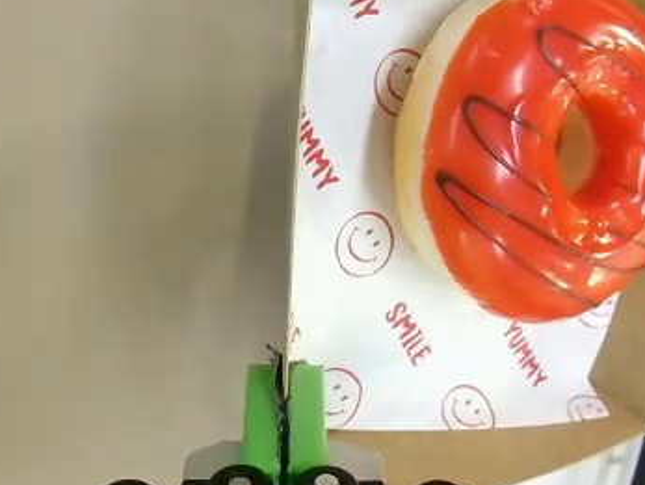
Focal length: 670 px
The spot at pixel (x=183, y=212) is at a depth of 40cm.
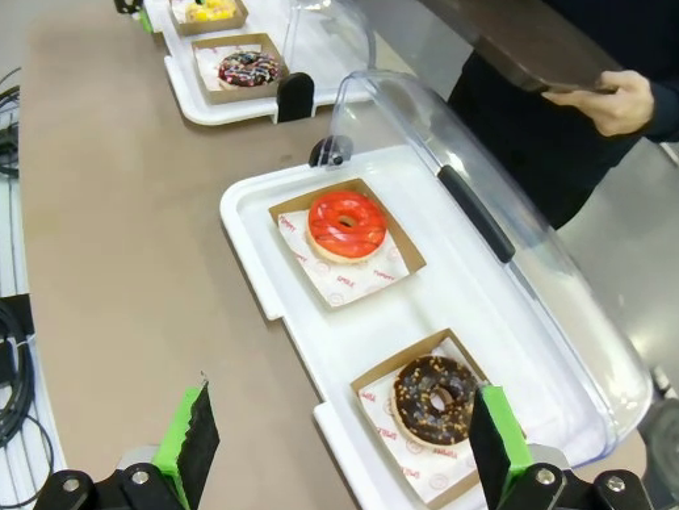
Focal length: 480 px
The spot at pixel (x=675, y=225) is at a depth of 221cm.
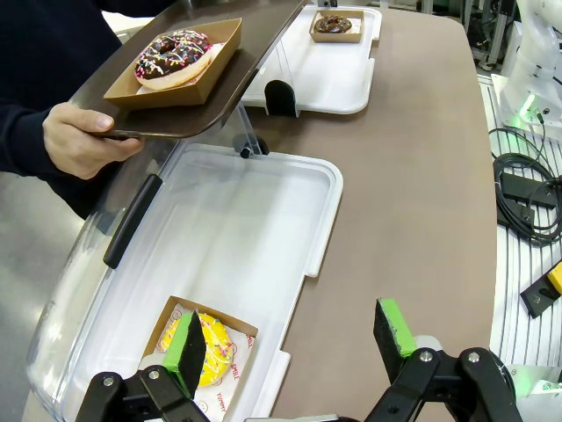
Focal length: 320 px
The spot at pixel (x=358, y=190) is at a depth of 47cm.
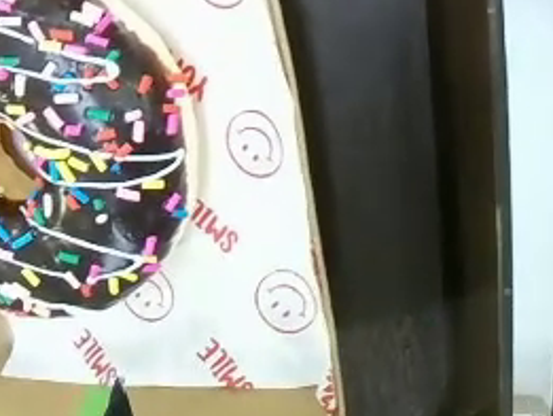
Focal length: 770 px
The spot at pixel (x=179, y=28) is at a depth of 16cm.
